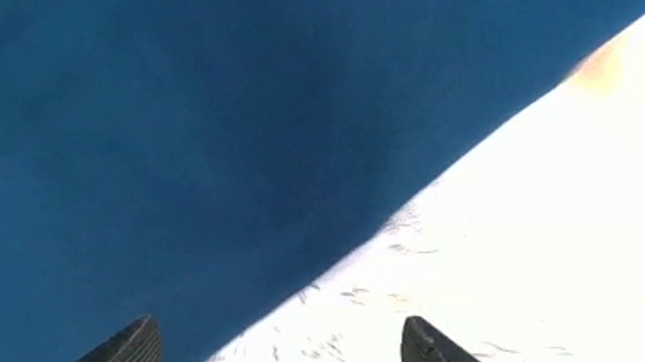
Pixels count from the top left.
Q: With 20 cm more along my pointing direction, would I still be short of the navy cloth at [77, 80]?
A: No.
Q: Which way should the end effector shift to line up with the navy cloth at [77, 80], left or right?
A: left
